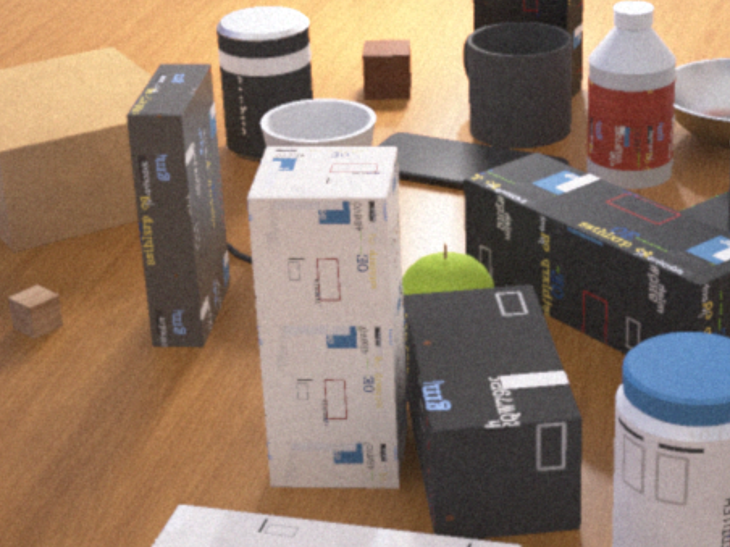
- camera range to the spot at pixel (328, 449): 97.3 cm.
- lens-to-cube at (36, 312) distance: 115.5 cm.
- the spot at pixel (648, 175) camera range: 133.1 cm.
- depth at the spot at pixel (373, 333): 93.6 cm.
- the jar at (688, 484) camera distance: 80.1 cm.
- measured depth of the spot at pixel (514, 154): 138.5 cm.
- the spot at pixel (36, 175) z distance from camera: 126.4 cm.
